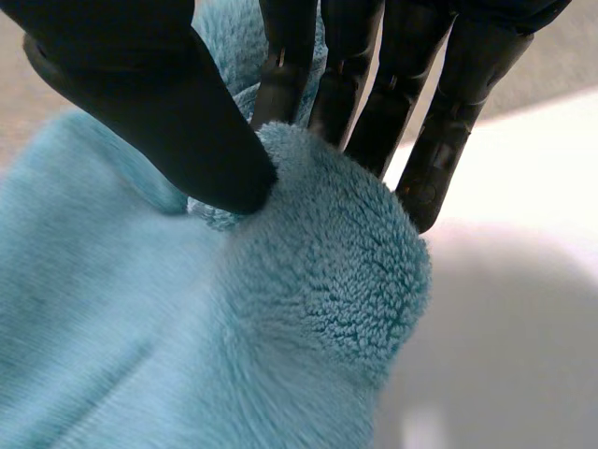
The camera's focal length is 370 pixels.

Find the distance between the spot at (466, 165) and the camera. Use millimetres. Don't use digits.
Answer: Four hundred millimetres
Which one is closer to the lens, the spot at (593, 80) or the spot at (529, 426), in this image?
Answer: The spot at (529, 426)
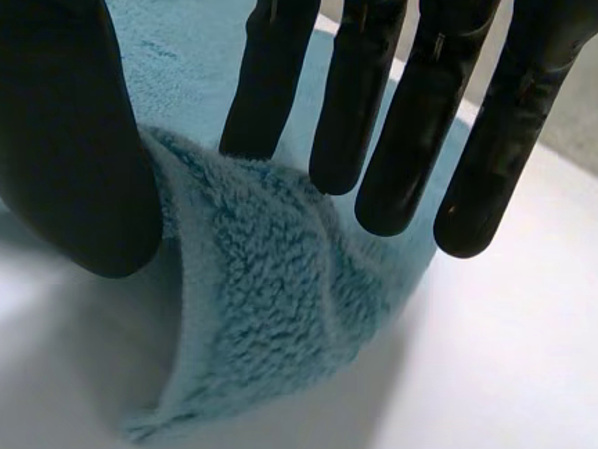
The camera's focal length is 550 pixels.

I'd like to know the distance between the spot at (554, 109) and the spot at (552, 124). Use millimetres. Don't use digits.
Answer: Fourteen millimetres
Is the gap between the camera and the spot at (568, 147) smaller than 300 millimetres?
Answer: No
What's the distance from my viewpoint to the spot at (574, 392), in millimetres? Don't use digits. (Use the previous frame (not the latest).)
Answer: Two hundred fifty-three millimetres
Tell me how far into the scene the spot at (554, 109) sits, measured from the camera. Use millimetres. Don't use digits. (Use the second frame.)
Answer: Five hundred eighty-five millimetres
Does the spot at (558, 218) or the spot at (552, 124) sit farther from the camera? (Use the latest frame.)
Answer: The spot at (552, 124)
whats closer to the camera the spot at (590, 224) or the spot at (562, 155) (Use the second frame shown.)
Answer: The spot at (590, 224)
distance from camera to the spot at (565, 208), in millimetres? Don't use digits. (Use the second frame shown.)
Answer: Four hundred seventy-six millimetres
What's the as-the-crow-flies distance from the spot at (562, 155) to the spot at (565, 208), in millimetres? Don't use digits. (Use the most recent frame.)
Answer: One hundred forty-six millimetres
